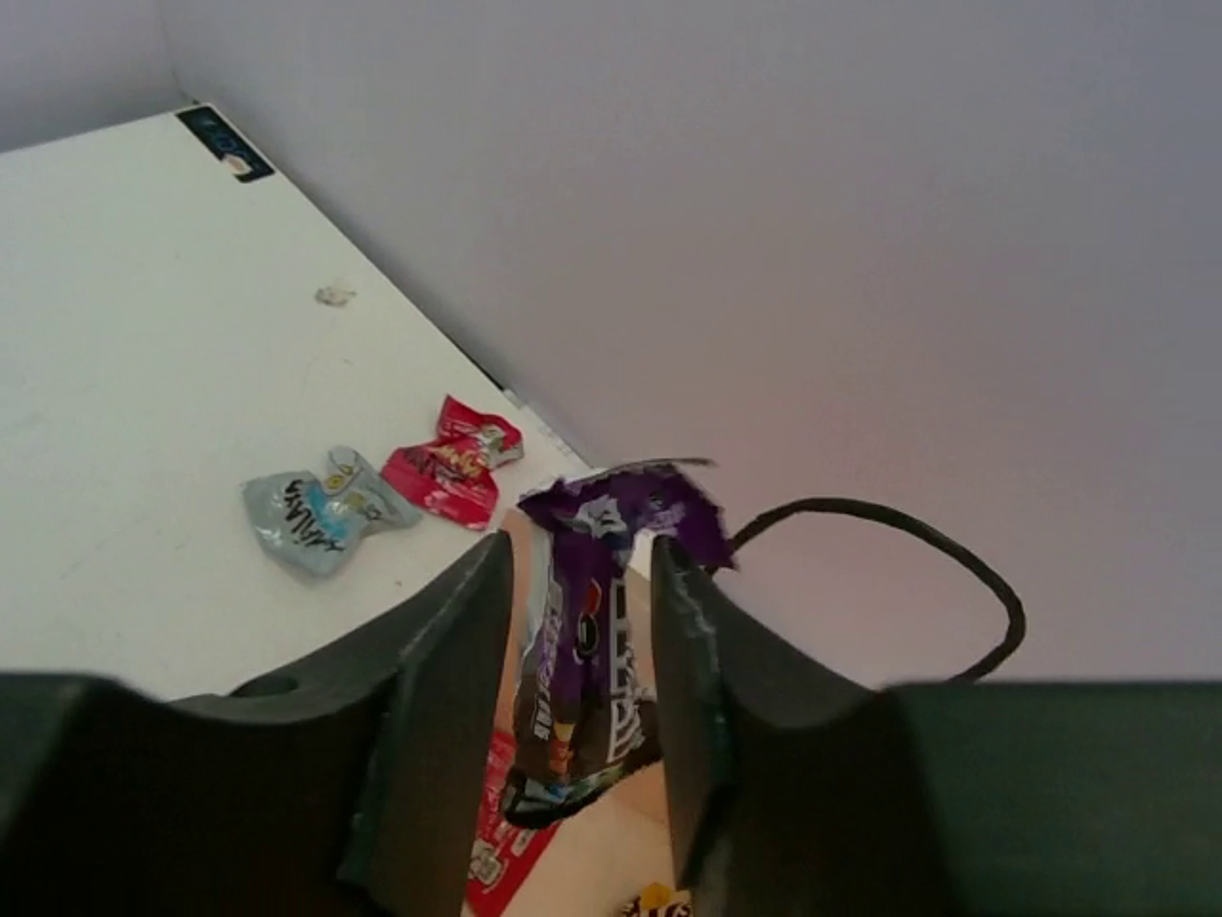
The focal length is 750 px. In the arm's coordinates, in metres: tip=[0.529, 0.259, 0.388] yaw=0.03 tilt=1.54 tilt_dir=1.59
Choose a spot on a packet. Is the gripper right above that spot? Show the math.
Packet: pixel (308, 520)
Spot straight below the gripper: (580, 552)
Error right in the picture ≈ -0.109 m
Error up in the picture ≈ 0.195 m
Picture right, in the arm's axes = (cos(yaw), sin(yaw)) = (cos(0.03), sin(0.03)) = (1.000, 0.030)
Picture up, in the arm's axes = (-sin(yaw), cos(yaw)) = (-0.030, 1.000)
Move = error right × picture right + error up × picture up = -0.109 × (1.000, 0.030) + 0.195 × (-0.030, 1.000) = (-0.115, 0.192) m
Goal = tip + move = (0.529, 0.259) + (-0.115, 0.192) = (0.414, 0.451) m
Length of the move = √((-0.115)² + 0.192²) = 0.224 m
Lined up (within 0.02 m)? 0.224 ≥ 0.02, so no
